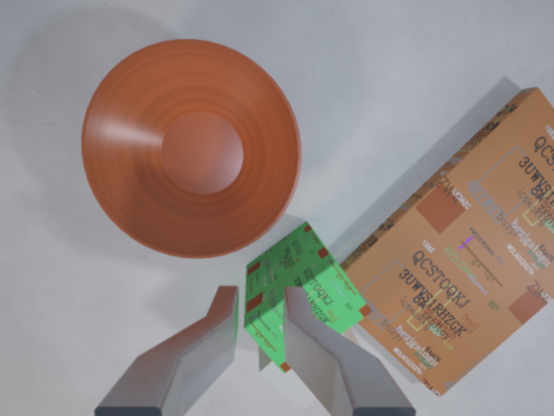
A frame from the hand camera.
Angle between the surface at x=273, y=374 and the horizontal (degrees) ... 0°
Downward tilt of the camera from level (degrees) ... 78°
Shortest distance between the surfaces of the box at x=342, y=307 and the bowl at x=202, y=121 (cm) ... 2.3 cm
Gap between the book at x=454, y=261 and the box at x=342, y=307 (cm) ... 1.2 cm
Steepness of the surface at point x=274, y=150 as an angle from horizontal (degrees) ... 43°
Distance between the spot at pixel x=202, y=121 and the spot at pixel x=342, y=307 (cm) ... 17.5 cm
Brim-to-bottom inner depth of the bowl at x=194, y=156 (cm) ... 3.8 cm
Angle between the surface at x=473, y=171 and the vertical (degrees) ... 90°
